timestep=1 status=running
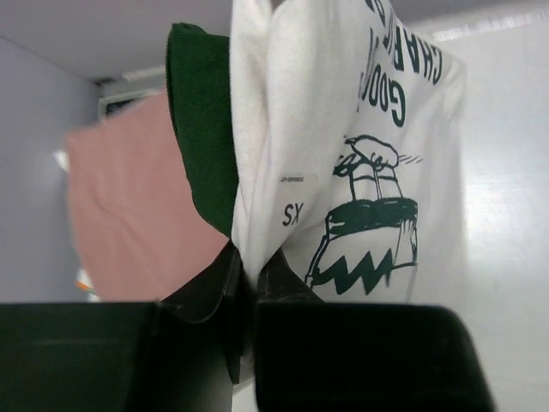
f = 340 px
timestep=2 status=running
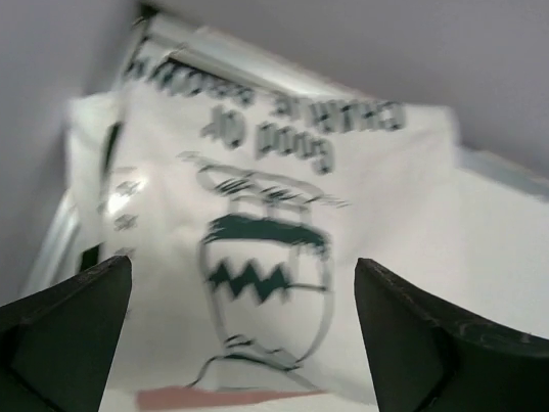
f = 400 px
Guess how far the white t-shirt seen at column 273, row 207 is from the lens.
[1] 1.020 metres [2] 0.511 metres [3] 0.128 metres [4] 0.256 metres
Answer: [4]
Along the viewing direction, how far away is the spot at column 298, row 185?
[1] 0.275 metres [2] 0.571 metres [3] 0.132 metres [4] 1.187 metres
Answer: [1]
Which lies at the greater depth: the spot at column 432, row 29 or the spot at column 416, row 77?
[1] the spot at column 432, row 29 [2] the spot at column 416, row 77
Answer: [2]
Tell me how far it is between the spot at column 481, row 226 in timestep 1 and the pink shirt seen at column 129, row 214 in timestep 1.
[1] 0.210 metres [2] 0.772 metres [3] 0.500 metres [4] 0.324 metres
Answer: [4]
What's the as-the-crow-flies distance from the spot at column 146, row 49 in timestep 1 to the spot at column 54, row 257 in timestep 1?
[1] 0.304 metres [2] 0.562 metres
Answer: [1]
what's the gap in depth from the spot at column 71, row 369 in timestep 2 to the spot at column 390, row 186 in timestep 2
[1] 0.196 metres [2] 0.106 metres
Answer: [1]
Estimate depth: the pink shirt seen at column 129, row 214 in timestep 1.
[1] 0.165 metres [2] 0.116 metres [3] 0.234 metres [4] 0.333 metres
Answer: [4]
